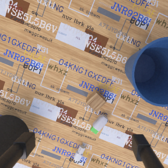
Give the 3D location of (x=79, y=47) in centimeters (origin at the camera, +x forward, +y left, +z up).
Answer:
(25.9, 0.8, 6.8)

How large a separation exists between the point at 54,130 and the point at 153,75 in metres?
0.225

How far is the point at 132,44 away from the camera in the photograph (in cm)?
25.0

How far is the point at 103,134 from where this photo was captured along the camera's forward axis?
0.285 metres

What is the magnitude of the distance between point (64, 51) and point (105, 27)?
0.087 m

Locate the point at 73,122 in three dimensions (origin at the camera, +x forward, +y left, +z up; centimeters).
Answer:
(28.5, 2.1, -7.8)

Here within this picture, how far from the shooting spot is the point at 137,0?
0.777 feet

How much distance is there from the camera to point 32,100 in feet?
0.930

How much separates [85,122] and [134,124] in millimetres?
100

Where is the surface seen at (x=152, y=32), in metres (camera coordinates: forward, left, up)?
(0.244, -0.125, 0.095)

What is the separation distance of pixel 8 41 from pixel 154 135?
34.2 cm

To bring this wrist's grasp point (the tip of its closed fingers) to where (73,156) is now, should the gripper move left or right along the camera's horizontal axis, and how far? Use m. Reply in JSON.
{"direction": "left", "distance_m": 0.021}

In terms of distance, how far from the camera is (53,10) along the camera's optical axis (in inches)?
9.89

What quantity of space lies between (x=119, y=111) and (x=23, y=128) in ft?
0.628

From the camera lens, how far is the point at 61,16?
0.252 meters

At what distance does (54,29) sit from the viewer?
0.841ft

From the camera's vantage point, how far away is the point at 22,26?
0.260 m

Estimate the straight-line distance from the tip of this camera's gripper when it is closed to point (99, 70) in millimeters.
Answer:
153

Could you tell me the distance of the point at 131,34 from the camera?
9.73 inches

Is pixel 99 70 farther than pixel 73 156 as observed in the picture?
No

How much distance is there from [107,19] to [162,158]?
0.308 m
